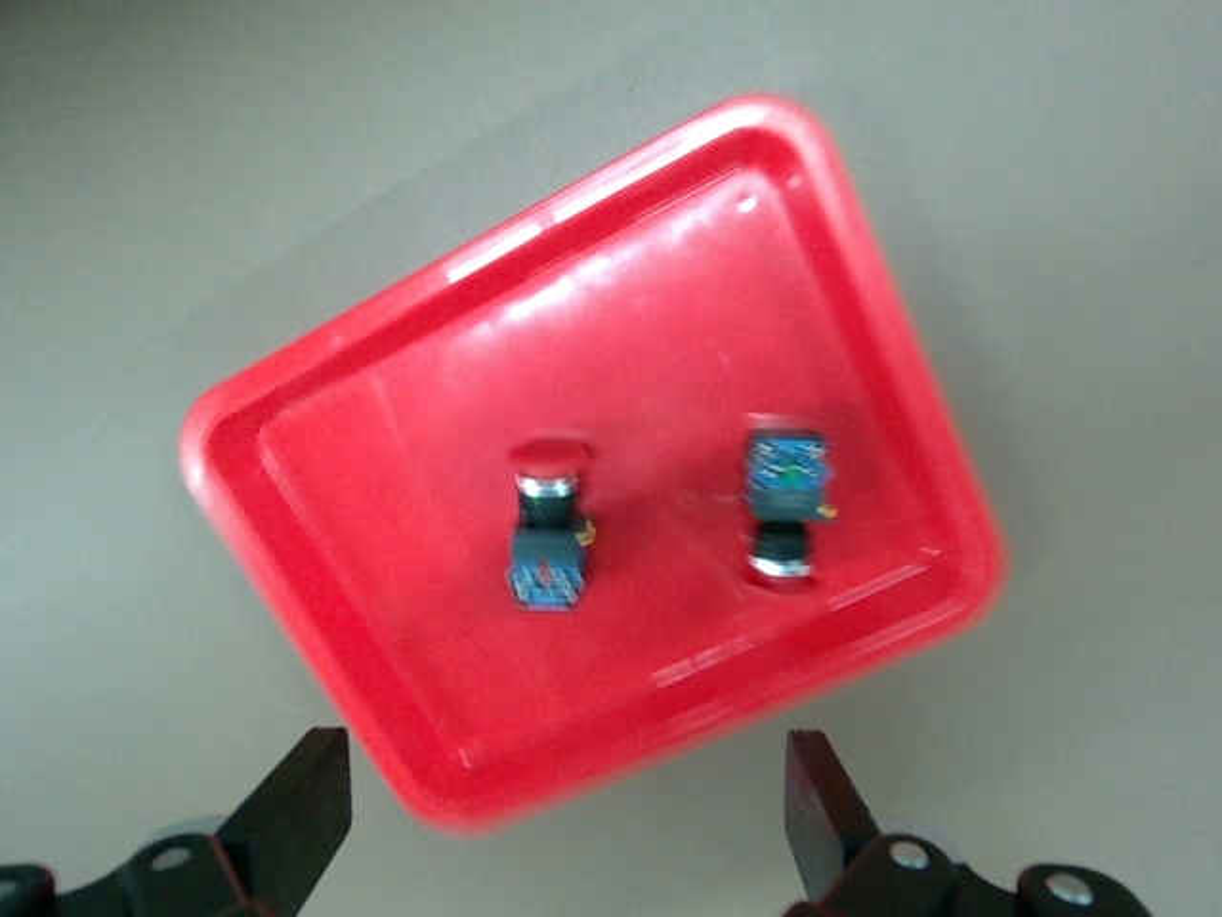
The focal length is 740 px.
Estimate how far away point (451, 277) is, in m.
0.324
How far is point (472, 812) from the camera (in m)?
0.393
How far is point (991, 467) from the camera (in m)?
0.363
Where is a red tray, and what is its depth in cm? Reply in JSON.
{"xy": [697, 291], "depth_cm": 34.9}
